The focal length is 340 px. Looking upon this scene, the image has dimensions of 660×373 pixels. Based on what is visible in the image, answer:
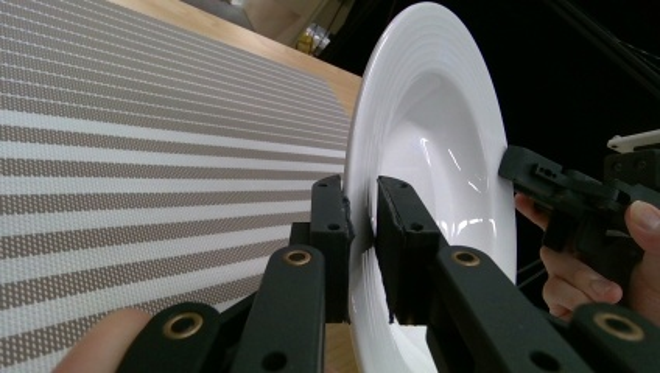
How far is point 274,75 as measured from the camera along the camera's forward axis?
0.42 m

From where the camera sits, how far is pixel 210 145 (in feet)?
0.90

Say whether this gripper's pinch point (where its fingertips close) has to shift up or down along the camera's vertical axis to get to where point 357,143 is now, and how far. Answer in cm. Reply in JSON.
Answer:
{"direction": "up", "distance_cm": 2.0}

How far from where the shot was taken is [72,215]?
0.17m

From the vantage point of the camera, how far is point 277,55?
464 millimetres

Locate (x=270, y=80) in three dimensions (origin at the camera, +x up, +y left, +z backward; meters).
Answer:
(0.129, 0.073, -0.407)

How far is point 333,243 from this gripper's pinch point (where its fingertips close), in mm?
37

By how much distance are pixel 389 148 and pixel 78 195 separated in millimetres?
170

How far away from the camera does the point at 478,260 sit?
0.07m

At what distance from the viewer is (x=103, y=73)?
0.803 feet

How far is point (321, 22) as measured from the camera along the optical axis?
1964 mm

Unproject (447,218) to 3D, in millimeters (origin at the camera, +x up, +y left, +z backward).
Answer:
(-20, -75, -216)

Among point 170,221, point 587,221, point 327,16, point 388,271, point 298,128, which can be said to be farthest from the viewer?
point 327,16

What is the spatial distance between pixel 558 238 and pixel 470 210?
0.09 m

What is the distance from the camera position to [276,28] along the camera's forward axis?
199.7 centimetres

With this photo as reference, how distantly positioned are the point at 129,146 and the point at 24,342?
0.13 meters

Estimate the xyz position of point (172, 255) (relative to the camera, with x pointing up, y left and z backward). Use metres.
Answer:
(-0.040, 0.093, -0.197)

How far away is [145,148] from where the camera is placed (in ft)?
0.76

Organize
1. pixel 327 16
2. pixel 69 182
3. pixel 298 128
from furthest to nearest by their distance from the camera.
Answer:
pixel 327 16, pixel 298 128, pixel 69 182

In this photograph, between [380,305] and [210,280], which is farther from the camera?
[210,280]

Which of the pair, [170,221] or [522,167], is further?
[522,167]

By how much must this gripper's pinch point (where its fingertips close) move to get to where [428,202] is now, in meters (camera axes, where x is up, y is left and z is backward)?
(-0.002, -0.049, -0.088)

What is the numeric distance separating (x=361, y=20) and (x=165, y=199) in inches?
55.18

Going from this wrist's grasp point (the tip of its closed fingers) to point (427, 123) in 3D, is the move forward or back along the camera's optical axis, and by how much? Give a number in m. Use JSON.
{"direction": "forward", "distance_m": 0.086}

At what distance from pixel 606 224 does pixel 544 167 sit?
2.34 inches

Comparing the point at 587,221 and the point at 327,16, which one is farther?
the point at 327,16

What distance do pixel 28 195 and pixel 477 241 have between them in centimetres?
25.7
